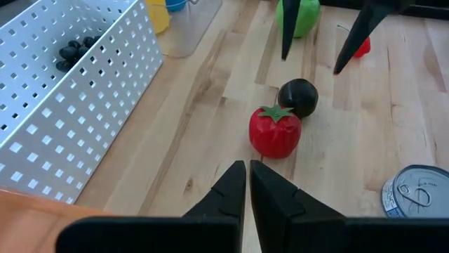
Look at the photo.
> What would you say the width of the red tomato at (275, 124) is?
My estimate is 6.2 cm.
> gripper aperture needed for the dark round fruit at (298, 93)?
Just about 5.4 cm.
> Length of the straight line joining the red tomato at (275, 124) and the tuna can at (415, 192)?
Just about 17.3 cm.
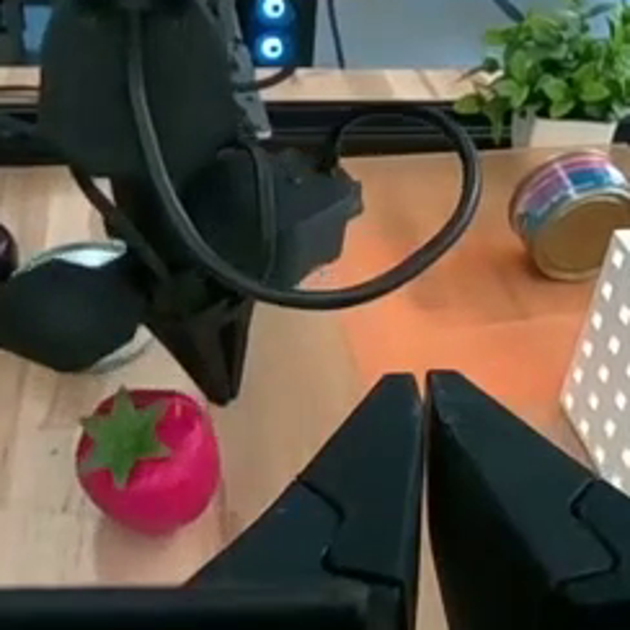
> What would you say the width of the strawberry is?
My estimate is 6.2 cm.
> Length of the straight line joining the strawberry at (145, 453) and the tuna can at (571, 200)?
Just about 32.7 cm.
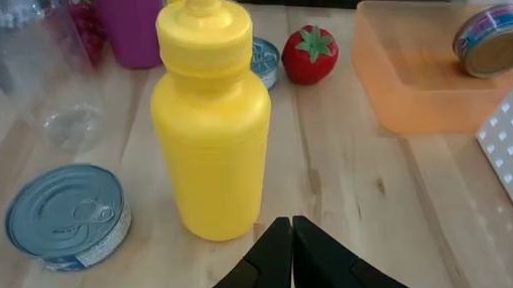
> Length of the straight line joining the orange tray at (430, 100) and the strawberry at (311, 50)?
Just about 13.9 cm.
